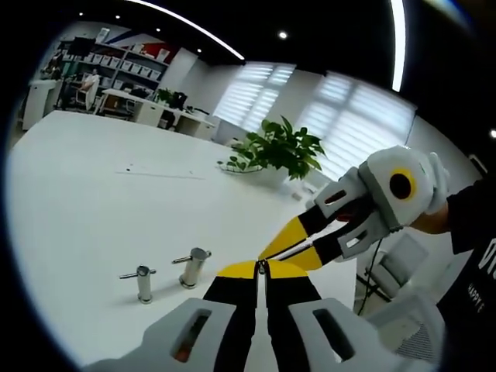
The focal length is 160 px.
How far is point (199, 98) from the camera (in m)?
4.782
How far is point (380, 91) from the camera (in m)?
1.841
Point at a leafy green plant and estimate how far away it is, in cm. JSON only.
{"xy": [284, 147], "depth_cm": 74.9}
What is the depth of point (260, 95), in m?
3.387
